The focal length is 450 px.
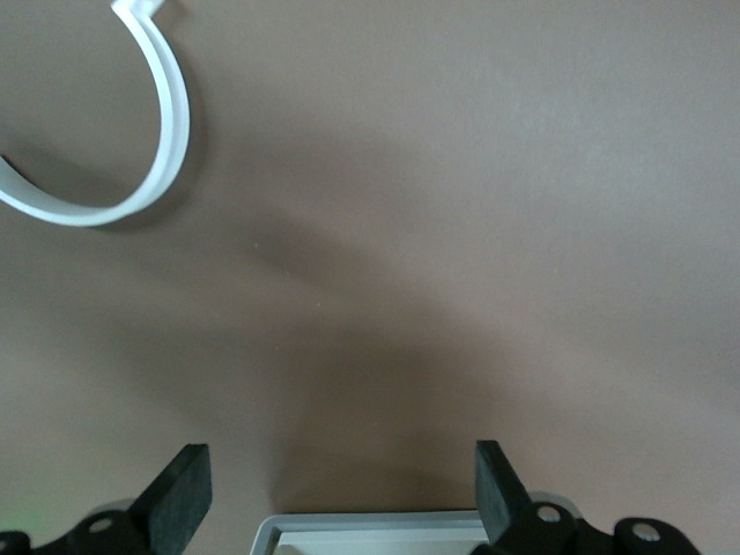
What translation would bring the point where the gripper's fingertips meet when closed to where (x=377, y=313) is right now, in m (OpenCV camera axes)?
(0.013, -0.039, 0.177)

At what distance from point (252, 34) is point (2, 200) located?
22.4cm

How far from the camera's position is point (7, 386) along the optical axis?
1.265 ft

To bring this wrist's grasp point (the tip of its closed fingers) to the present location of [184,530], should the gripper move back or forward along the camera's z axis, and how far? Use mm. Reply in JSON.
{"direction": "back", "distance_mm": 35}

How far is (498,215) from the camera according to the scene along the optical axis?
0.311 m

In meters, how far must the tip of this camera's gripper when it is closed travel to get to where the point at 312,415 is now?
0.222

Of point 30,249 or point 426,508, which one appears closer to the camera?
point 30,249

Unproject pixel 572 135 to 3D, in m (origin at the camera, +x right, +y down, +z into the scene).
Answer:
(0.130, -0.096, 0.291)

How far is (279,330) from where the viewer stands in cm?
35.1

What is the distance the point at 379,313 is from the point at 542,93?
7.35 inches

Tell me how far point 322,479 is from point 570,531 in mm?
337

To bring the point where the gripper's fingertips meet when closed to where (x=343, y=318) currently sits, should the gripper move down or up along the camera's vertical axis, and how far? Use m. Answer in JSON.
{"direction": "up", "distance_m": 0.035}

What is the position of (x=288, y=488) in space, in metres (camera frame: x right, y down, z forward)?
(-0.078, 0.187, 0.406)

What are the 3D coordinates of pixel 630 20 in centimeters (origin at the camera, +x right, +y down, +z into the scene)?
(15.5, -15.8, 26.8)

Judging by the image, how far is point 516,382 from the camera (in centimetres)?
35.4

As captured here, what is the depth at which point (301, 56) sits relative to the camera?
284 millimetres

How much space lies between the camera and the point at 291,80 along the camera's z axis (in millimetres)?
289

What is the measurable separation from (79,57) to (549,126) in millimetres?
311

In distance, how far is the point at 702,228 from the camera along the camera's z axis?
12.03 inches

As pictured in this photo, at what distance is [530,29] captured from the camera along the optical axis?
27.2 centimetres

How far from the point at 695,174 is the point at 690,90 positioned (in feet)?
0.173

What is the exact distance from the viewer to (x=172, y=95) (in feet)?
0.928

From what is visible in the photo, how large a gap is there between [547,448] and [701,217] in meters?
0.211

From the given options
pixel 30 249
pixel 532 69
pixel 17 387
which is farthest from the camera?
pixel 17 387

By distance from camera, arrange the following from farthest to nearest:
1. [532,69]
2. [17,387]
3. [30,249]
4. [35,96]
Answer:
[17,387] > [30,249] > [35,96] > [532,69]

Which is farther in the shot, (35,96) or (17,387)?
(17,387)

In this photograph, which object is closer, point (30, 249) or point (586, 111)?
point (586, 111)
